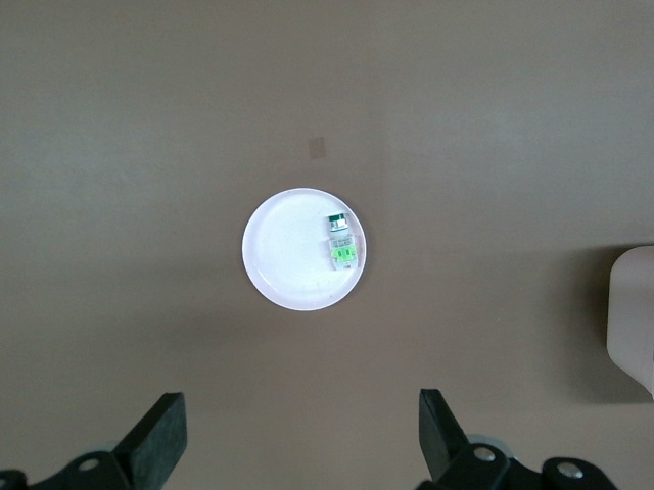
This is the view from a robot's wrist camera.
[request] How far left or right of the fingertips is the plate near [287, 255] in inches?
[reply] 2.2 inches left
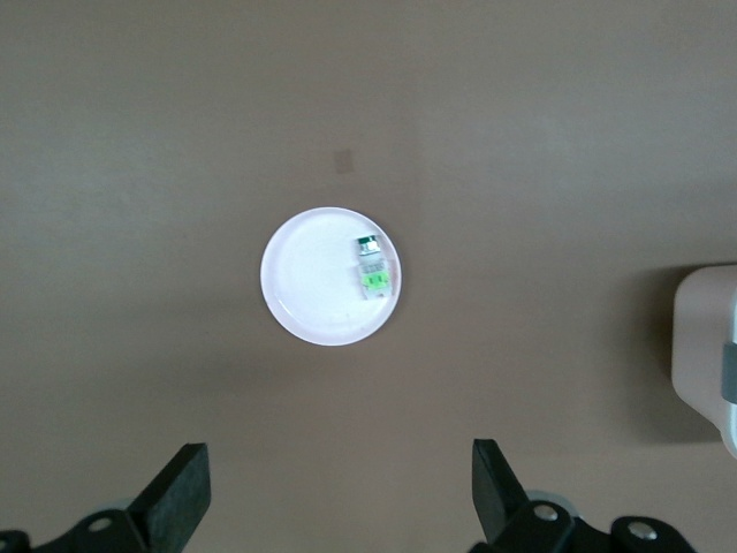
[request] How far left or right of the fingertips is the plate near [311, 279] in inches?
[reply] 2.8 inches left
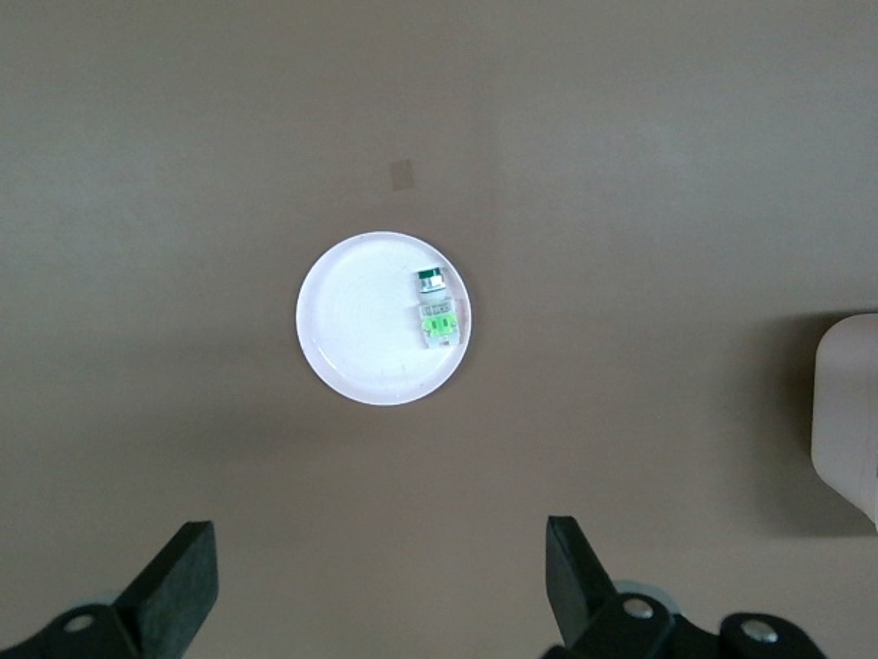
[request] How far left or right of the fingertips is the plate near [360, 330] in inches?
[reply] 2.2 inches left
